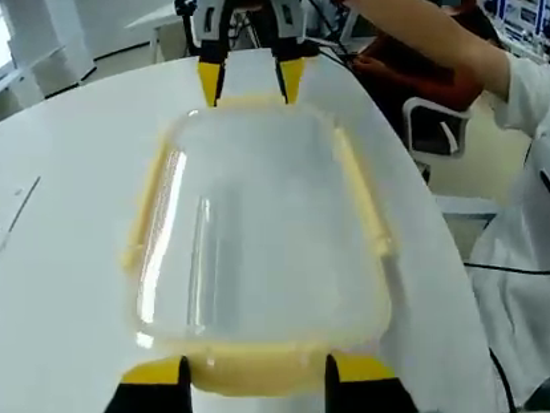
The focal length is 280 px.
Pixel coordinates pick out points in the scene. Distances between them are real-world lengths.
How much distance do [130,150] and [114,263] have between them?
7.65 inches

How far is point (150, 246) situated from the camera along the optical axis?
0.801ft

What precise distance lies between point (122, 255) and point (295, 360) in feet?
0.691

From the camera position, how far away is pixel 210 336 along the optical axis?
0.618 ft

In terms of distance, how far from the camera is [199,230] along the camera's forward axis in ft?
0.837

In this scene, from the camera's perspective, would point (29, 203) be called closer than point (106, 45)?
Yes

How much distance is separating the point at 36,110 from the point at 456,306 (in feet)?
3.452

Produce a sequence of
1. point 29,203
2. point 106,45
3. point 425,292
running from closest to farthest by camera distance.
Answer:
point 425,292, point 29,203, point 106,45

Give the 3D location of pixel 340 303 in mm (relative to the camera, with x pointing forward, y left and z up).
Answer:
(203, -52, -74)

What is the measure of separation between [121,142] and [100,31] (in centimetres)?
457.3

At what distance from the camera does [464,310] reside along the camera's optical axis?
0.622 ft

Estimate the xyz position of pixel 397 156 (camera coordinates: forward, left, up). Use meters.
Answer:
(0.325, -0.154, 0.065)

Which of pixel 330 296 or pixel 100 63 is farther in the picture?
pixel 100 63

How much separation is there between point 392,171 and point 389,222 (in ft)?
0.255

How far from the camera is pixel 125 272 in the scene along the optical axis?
228 mm

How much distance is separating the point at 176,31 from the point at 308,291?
260.1 centimetres

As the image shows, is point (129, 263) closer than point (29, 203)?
Yes

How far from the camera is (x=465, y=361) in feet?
0.524

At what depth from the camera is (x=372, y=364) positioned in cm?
8.7

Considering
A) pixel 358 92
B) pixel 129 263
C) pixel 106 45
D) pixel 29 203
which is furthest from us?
pixel 106 45

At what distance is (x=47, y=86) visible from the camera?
8.712 feet

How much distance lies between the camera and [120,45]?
348.4cm

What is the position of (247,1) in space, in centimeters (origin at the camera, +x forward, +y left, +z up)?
(22.4, 2.2, 20.5)
